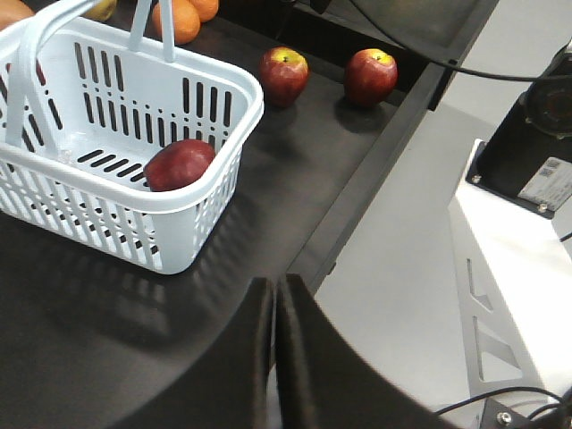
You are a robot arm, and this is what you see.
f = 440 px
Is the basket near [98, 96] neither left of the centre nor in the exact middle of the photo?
no
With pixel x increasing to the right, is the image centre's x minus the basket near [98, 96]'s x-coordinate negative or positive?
positive
